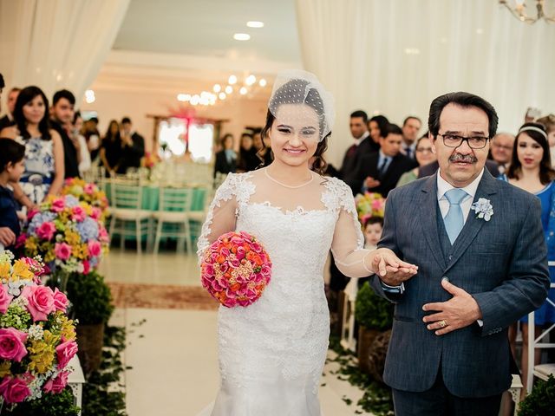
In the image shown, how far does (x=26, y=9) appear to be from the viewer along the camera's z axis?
28.0 ft

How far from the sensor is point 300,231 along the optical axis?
354 centimetres

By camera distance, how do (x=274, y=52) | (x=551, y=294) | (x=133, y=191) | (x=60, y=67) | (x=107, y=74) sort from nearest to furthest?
1. (x=551, y=294)
2. (x=60, y=67)
3. (x=133, y=191)
4. (x=274, y=52)
5. (x=107, y=74)

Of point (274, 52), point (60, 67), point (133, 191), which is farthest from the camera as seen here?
point (274, 52)

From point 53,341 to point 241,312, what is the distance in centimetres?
93

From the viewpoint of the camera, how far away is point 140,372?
6.44m

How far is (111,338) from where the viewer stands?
24.1 feet

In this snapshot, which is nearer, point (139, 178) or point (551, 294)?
point (551, 294)

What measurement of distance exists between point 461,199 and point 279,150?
826 mm

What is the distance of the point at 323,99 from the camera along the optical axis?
3.68 m

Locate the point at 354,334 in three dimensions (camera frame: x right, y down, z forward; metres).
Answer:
(0.68, 1.13, 7.39)

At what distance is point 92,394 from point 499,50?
6028mm

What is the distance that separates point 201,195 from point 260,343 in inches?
413

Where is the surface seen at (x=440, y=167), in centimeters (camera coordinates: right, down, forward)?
(63, -15, 318)

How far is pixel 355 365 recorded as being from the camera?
6777 mm

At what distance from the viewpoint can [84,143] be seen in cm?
989

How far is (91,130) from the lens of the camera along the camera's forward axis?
14.2m

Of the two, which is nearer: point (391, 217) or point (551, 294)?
point (391, 217)

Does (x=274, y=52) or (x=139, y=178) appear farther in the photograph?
(x=274, y=52)

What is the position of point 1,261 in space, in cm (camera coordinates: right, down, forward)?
(-97, 19, 289)

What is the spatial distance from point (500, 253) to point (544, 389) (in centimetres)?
63

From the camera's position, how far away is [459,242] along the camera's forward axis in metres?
3.07

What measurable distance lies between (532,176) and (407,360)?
2701 millimetres
